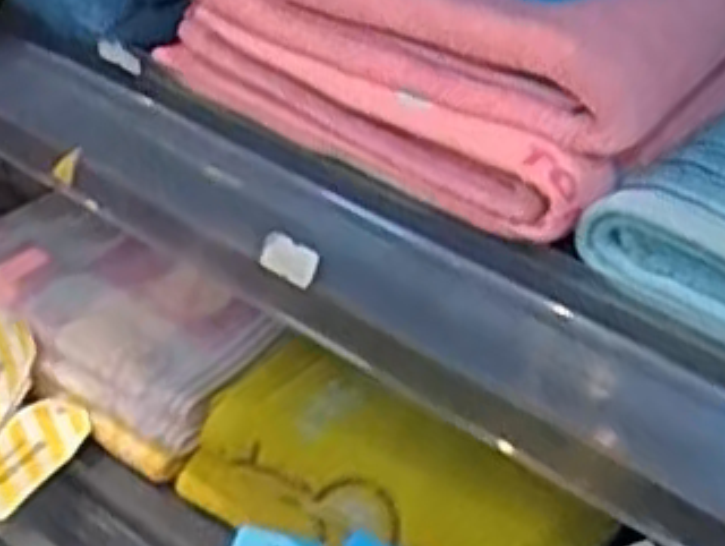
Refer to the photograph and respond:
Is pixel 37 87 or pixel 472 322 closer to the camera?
pixel 472 322

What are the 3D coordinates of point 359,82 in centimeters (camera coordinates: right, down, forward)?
(-0.1, -6.2, 42.8)

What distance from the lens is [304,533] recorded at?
1.902 feet

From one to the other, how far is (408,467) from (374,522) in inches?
1.08

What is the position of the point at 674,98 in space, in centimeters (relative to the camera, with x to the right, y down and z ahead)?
(9.6, -5.4, 40.2)

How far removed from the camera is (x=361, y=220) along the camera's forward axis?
0.422m

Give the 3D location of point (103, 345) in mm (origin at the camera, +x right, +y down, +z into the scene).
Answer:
(-128, 36, 646)

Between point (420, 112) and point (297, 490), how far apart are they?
0.224m

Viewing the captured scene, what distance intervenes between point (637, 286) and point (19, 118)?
0.276 metres

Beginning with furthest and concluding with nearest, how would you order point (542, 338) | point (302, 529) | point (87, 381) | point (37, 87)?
1. point (87, 381)
2. point (302, 529)
3. point (37, 87)
4. point (542, 338)

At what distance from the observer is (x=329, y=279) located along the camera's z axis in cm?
42.1

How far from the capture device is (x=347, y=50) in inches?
16.97

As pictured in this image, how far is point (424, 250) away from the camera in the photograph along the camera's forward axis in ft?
1.339

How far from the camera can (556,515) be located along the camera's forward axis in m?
0.545

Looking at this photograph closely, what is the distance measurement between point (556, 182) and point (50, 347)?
1.174ft

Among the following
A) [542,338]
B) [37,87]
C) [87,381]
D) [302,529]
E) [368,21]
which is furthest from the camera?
[87,381]

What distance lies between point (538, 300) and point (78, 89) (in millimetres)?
219

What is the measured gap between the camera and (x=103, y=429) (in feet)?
2.109

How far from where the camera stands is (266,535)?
0.578 metres

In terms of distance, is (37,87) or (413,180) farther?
(37,87)

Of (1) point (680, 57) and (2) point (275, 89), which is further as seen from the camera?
(2) point (275, 89)

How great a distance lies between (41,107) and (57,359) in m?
0.181

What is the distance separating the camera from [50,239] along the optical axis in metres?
0.738
